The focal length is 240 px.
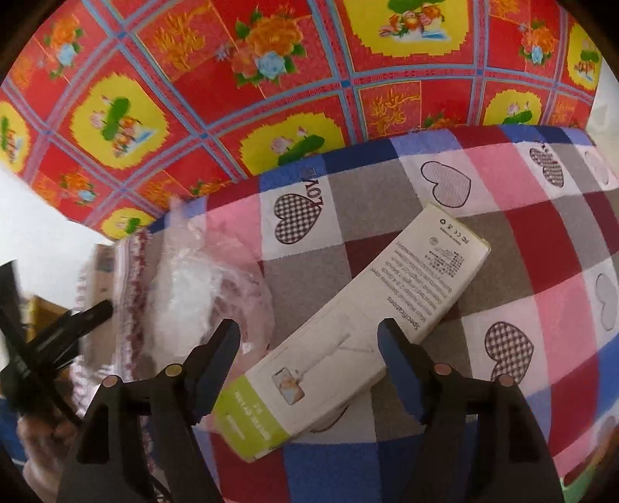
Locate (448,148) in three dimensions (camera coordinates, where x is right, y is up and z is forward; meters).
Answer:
(0.143, 0.114, 0.196)

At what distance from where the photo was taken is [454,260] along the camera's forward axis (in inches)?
4.80

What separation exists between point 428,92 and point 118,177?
1.209ft

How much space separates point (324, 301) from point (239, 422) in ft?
0.360

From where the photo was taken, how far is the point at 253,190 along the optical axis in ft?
0.818

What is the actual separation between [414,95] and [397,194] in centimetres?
11.0

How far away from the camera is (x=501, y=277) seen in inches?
5.52

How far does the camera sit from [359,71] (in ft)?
0.522

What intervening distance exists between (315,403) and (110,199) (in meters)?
0.354

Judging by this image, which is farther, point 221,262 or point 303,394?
point 221,262

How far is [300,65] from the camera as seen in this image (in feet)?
0.498

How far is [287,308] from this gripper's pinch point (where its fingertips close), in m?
0.062

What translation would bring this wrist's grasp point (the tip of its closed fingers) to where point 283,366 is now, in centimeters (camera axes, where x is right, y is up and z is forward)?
(-1.7, -2.7, 0.3)

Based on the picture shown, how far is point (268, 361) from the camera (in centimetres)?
13.6

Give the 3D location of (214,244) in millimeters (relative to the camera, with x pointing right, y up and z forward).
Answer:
(-93, 15, 219)

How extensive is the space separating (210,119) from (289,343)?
0.692 feet

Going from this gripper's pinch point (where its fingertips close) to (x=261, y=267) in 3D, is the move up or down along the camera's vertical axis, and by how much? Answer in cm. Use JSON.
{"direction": "up", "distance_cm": 2.9}

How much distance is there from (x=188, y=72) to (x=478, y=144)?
290 mm

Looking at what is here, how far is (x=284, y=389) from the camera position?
0.126 metres

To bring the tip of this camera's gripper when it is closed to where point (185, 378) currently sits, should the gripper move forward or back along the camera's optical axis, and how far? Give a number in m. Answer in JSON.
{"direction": "back", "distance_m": 0.061}

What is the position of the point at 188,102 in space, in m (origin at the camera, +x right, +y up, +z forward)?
(-0.112, 0.145, 0.163)

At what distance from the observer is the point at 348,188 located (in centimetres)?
21.4

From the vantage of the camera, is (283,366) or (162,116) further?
(162,116)

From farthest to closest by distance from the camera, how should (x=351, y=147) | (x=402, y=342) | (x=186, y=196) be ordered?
(x=186, y=196) → (x=351, y=147) → (x=402, y=342)

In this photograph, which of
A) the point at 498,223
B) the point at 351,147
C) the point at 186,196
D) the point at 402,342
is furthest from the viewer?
the point at 186,196

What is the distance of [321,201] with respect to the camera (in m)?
0.218

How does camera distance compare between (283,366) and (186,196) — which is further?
(186,196)
